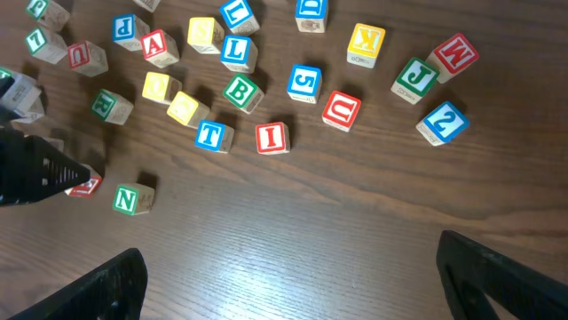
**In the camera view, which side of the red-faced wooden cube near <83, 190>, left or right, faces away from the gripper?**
left

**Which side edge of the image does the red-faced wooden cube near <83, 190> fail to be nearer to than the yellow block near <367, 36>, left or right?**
right

